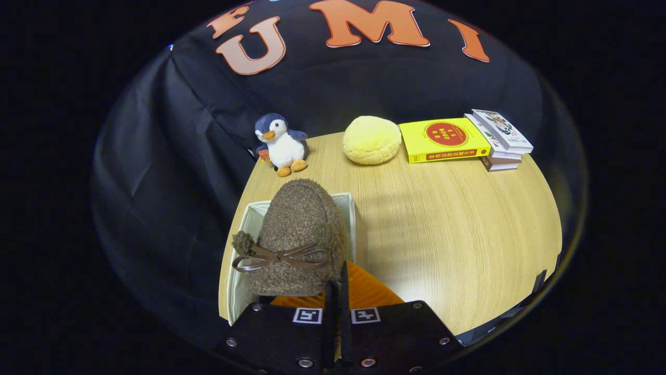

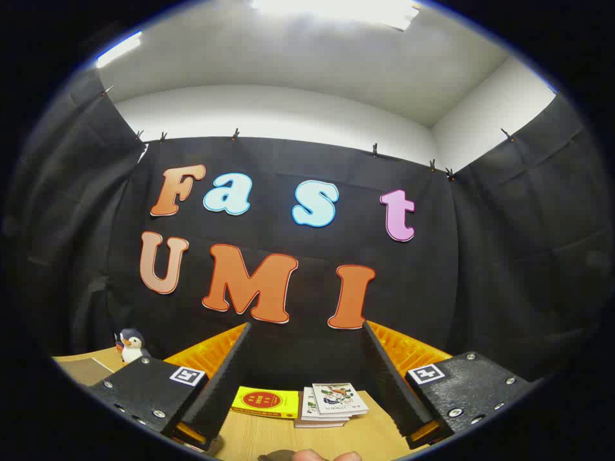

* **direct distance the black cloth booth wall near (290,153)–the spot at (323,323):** 95.4 cm
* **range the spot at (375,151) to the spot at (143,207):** 143.6 cm
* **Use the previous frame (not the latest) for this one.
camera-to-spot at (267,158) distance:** 51.9 cm
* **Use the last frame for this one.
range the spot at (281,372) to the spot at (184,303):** 53.1 cm
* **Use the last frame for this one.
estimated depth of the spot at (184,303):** 74.2 cm
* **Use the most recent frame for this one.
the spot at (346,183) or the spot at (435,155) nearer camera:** The spot at (346,183)
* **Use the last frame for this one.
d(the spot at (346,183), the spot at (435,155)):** 148.8 cm
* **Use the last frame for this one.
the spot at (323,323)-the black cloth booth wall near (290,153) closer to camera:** The spot at (323,323)
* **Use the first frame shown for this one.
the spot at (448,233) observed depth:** 31.3 cm
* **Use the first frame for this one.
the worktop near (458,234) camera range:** 30.3 cm
